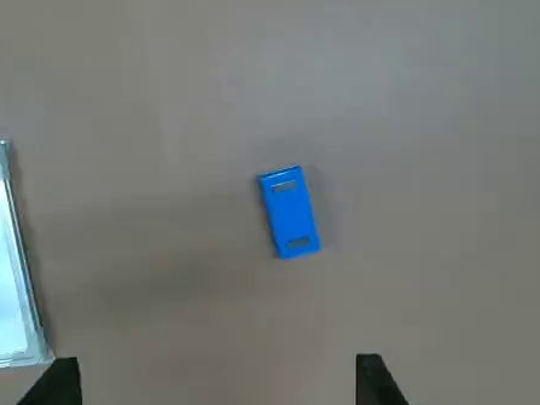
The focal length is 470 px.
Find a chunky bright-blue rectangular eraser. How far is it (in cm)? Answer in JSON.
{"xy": [283, 186], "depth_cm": 56.8}
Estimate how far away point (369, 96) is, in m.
0.58
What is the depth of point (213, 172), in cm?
59.7
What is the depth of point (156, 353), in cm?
63.0
